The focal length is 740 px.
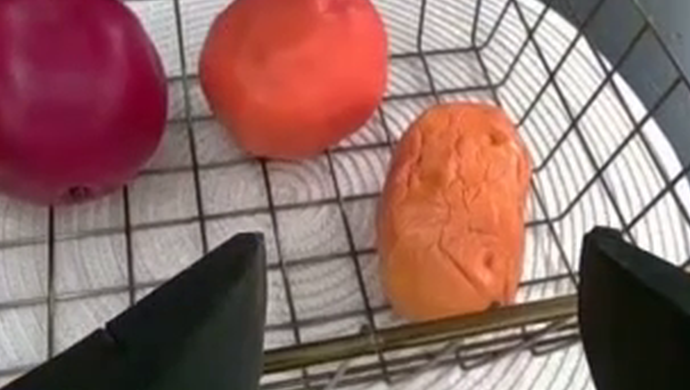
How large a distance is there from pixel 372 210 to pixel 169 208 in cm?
8.2

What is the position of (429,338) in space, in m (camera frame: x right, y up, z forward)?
(0.017, -0.028, 0.147)

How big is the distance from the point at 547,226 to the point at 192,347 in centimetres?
25.8

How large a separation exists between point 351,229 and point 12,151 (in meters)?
0.129

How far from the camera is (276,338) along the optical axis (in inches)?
10.85

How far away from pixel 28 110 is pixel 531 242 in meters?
0.197

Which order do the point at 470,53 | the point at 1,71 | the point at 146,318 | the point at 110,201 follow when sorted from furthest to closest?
the point at 470,53 > the point at 110,201 > the point at 1,71 > the point at 146,318

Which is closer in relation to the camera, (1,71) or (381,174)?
(1,71)

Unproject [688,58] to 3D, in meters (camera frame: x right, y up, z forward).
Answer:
(0.181, 0.072, 0.380)

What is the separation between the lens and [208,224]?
29.8cm

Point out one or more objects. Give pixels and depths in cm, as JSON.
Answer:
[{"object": "bumpy orange fruit", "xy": [452, 206], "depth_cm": 25.1}, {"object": "dark red round fruit", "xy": [51, 90], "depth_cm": 24.7}, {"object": "red-orange fruit", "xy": [294, 65], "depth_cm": 26.5}]

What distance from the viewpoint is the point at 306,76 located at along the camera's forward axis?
0.266 m

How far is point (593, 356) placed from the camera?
3.94 inches

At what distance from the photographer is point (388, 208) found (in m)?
0.255

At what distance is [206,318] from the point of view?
79mm

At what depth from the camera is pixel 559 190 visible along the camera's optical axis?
12.65 inches

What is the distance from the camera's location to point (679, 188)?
1.076 ft

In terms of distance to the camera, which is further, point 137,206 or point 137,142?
point 137,206
